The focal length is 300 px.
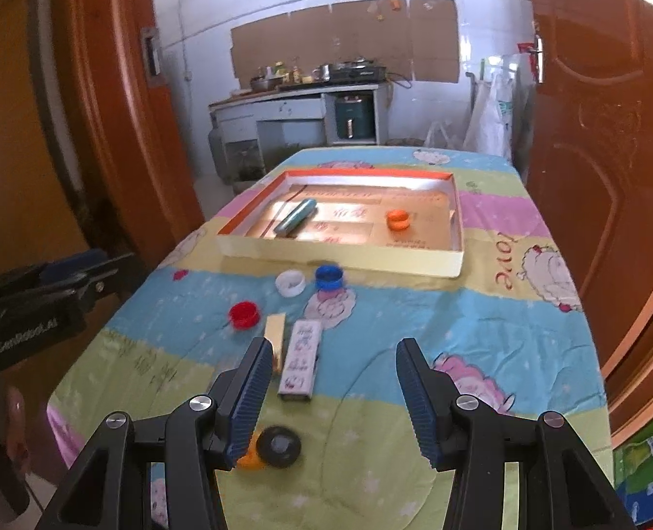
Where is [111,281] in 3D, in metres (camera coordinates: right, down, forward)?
(-0.124, 0.009, 0.141)

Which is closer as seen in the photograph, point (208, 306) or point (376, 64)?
point (208, 306)

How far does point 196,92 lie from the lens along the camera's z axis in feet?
7.681

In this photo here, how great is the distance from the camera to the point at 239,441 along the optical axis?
72 millimetres

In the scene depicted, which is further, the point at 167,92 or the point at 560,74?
the point at 560,74

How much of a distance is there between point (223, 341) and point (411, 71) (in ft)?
7.162

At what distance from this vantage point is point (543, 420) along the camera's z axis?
59mm

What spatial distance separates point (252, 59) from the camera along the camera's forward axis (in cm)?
201.6

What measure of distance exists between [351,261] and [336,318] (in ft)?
0.246

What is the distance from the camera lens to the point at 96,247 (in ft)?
1.013

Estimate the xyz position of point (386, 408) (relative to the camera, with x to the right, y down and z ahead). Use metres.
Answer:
(0.043, 0.105, 0.199)

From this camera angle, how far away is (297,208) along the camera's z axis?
0.433 meters

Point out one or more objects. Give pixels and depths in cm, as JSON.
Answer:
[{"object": "black cap", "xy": [279, 445], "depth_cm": 17.0}, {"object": "shallow cardboard tray", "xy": [343, 257], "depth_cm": 32.8}]

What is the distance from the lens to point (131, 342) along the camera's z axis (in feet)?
0.904

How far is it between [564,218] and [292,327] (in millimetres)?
847

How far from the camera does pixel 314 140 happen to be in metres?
2.067

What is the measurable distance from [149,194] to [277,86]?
165.3cm
